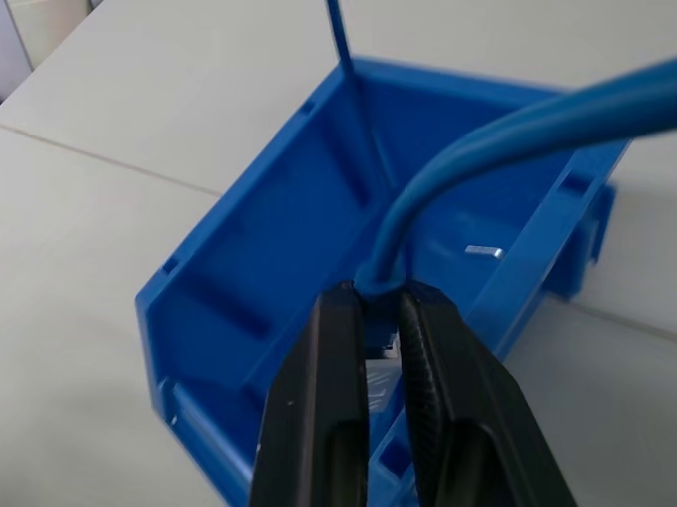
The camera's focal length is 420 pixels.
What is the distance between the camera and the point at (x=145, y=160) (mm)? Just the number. 411
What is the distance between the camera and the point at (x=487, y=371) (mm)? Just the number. 66
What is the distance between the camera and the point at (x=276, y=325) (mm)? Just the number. 238
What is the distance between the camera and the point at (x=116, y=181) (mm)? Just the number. 413
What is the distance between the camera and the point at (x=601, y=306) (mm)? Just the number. 207
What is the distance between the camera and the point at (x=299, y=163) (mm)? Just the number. 212
